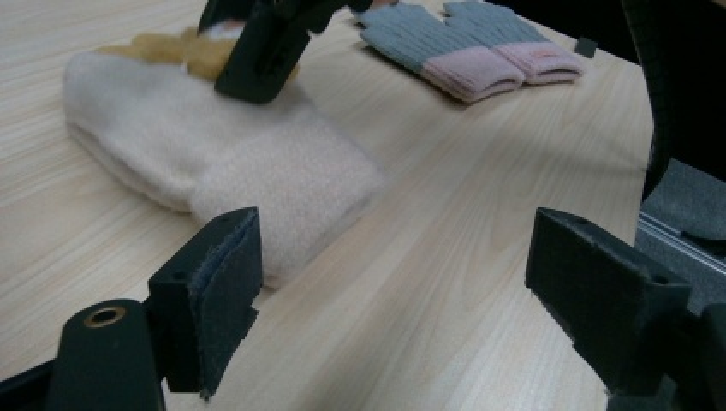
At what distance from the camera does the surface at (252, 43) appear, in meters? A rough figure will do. 0.14 meters.
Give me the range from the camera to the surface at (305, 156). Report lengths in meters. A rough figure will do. 0.16 meters.
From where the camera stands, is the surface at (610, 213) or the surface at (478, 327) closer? The surface at (478, 327).
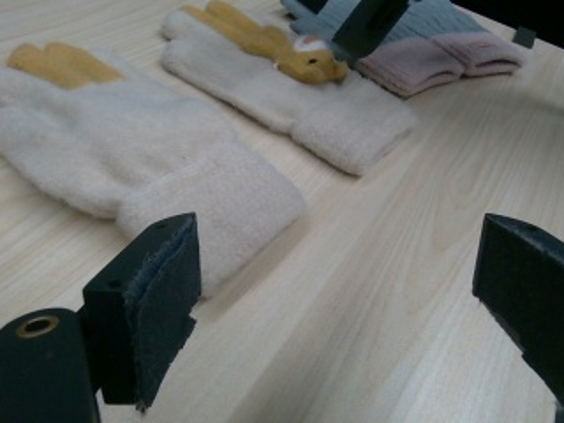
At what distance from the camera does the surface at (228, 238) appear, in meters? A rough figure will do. 0.16 meters.
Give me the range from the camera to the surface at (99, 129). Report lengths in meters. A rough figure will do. 0.18 meters.
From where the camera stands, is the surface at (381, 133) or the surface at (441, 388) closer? The surface at (441, 388).
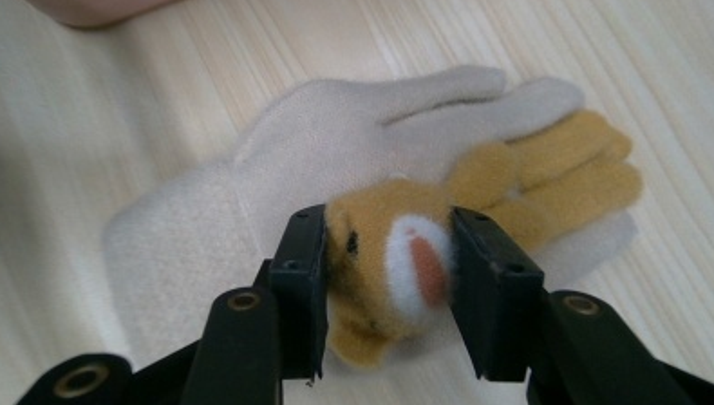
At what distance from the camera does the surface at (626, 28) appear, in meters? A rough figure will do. 0.19 meters.
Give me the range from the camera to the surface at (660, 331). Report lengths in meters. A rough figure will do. 0.16 meters.
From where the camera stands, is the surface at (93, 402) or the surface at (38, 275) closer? The surface at (93, 402).
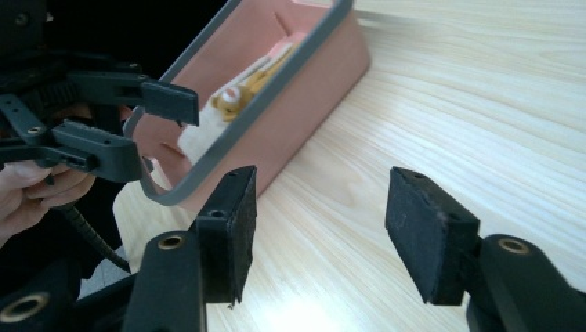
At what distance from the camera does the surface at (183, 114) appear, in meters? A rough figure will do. 0.21 meters.
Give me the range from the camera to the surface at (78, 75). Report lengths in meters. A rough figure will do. 0.20 meters.
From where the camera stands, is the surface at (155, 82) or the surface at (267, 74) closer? The surface at (155, 82).
